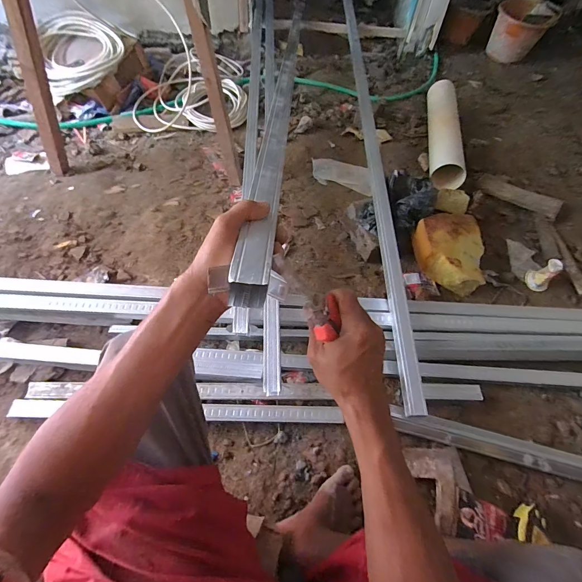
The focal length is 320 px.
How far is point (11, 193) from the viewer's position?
105.7 centimetres

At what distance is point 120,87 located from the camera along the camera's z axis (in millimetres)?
1301

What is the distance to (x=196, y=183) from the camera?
1.215m

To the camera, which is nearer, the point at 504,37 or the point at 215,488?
the point at 215,488

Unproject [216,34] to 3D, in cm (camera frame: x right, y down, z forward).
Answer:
(-35.1, -120.4, 151.8)

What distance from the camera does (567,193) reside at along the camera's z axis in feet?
3.475

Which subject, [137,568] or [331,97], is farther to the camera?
[331,97]

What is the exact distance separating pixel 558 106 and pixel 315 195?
1.213 meters

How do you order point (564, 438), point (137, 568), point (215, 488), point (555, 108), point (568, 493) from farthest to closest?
point (555, 108) → point (564, 438) → point (568, 493) → point (215, 488) → point (137, 568)

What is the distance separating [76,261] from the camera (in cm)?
92.9

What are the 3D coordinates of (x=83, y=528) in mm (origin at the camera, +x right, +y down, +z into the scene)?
(-221, 253, 344)

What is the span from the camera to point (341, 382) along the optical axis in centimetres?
31.7

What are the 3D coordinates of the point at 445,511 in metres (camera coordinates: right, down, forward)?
(0.292, 0.415, 0.609)

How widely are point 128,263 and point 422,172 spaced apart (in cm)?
106.1

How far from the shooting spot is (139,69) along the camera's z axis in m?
1.354

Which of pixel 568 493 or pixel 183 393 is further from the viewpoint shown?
pixel 568 493

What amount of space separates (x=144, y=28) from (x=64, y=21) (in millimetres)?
403

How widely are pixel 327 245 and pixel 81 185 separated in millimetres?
858

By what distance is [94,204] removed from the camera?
105.3cm

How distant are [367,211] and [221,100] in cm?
56.4

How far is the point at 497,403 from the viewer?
72.7 centimetres

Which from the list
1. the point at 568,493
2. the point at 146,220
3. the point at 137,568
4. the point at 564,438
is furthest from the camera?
the point at 146,220

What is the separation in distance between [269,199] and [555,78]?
72.22 inches
